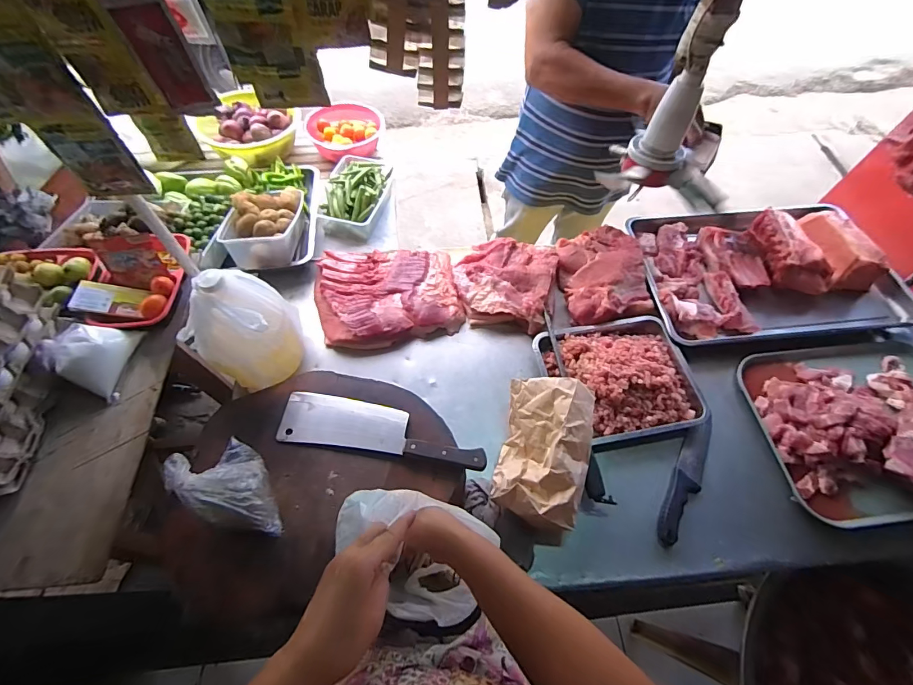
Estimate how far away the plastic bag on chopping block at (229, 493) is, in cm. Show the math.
Edges: (164, 486), (270, 486)
Physical span ~ 15.7 cm
Apparent span = 270 - 164 = 106 px
Focal length ~ 410 px
Depth = focal length * physical span / apparent span = 410 * 15.7 / 106 = 60.7 cm
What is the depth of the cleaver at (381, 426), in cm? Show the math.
Edges: (279, 424), (486, 454)
Physical span ~ 36.3 cm
Apparent span = sqrt((486 - 279)**2 + (454 - 424)**2) = 209 px
Depth = focal length * physical span / apparent span = 410 * 36.3 / 209 = 71.2 cm
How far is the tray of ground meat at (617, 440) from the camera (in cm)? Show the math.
Edges: (533, 338), (710, 419)
Physical span ~ 39.9 cm
Apparent span = sqrt((710 - 533)**2 + (419 - 338)**2) = 195 px
Depth = focal length * physical span / apparent span = 410 * 39.9 / 195 = 83.9 cm
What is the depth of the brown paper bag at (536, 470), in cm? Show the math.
Edges: (577, 379), (545, 537)
Physical span ~ 28.6 cm
Apparent span = sqrt((577 - 545)**2 + (537 - 379)**2) = 161 px
Depth = focal length * physical span / apparent span = 410 * 28.6 / 161 = 72.8 cm
